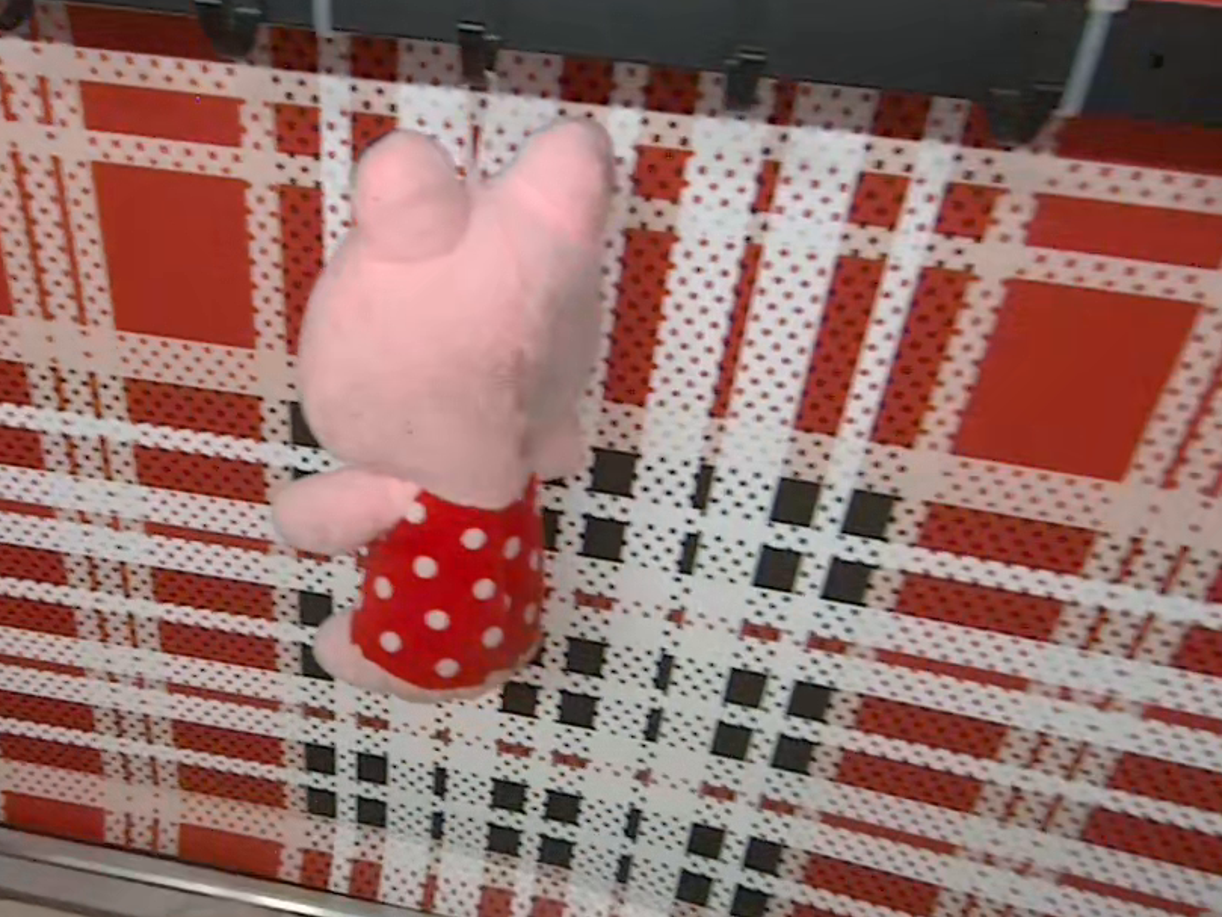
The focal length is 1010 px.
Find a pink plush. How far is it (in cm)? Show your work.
Position in the image: (449, 321)
Opposite edges: (396, 694), (475, 186)
Size in pixels = sqrt((475 - 396)**2 + (694 - 186)**2) = 514 px
Real size ~ 17.1 cm
Distance = focal length * real size / size in pixels = 1010 * 17.1 / 514 = 33.6 cm
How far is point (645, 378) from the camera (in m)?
0.425
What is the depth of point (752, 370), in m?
0.413
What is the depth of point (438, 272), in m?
0.318
